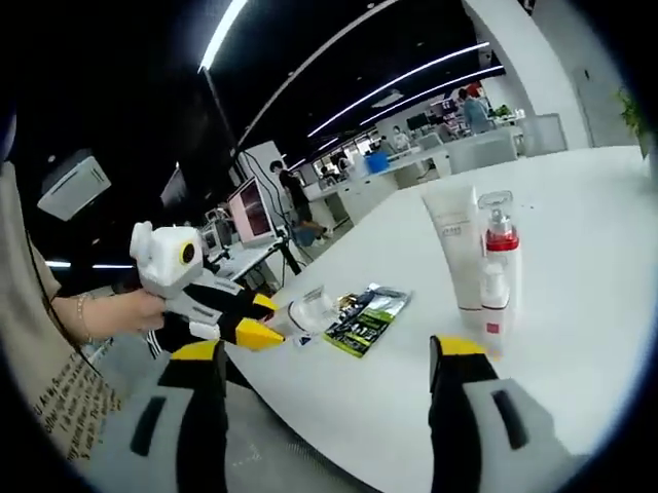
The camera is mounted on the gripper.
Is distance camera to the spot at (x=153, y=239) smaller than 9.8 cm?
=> no
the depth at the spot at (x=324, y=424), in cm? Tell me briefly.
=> Its depth is about 20.1 cm.
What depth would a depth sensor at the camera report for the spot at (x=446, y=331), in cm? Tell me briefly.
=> 24.8 cm, roughly.
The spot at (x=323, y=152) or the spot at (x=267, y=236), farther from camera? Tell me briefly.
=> The spot at (x=323, y=152), it's more distant.
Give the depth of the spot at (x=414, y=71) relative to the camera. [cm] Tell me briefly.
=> Roughly 323.8 cm.
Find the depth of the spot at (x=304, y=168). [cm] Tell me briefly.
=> Close to 560.5 cm.
